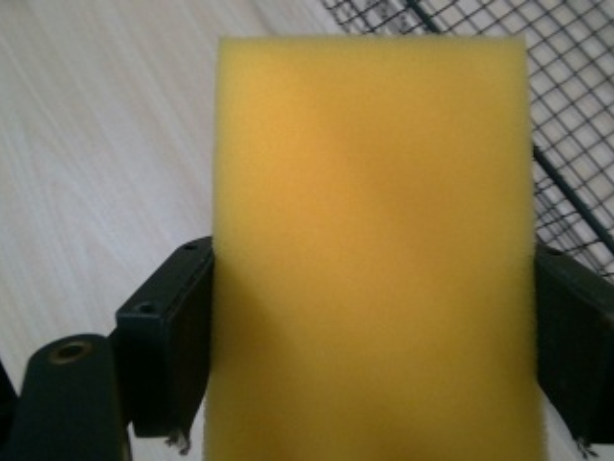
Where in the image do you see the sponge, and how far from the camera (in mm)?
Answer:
column 369, row 250, 85 mm
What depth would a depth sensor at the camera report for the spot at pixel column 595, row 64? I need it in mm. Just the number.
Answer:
229
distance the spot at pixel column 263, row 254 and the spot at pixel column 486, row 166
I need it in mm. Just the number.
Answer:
50
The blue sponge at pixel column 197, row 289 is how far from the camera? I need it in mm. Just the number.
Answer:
no blue sponge in this image
